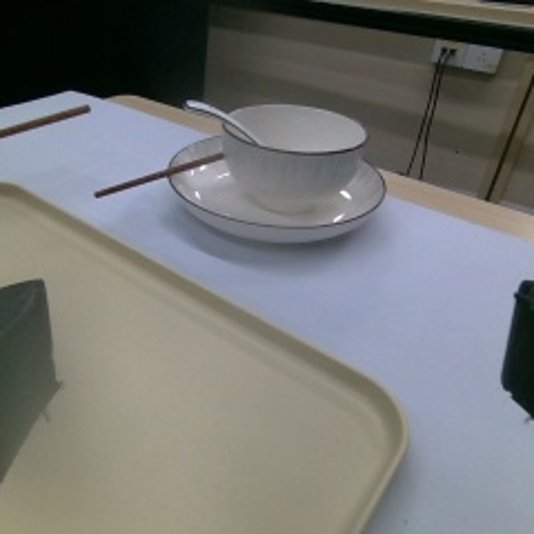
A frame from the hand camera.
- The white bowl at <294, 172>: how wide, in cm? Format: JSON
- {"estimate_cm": 10.1}
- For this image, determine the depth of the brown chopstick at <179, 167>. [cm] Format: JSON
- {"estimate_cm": 41.0}
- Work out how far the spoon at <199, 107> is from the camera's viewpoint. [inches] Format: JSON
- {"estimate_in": 15.0}
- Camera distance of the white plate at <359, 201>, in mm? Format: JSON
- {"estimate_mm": 395}
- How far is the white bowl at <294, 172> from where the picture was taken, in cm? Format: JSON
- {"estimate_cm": 34.6}
